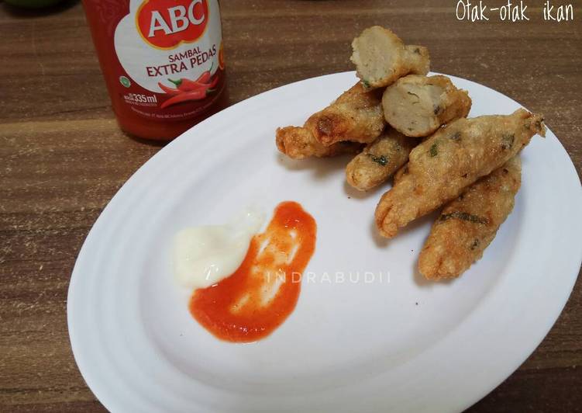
Find the true width of the white mayonnaise dollop. Roughly is fine.
0.03 m

Any idea how far the golden fried snack at (452, 164) is from the white mayonnaise dollop at (213, 250)?
A. 0.12 m
B. 0.19 m
A.

In this image, is the golden fried snack at (452, 164) narrower than 0.06 m?
A. Yes
B. No
A.

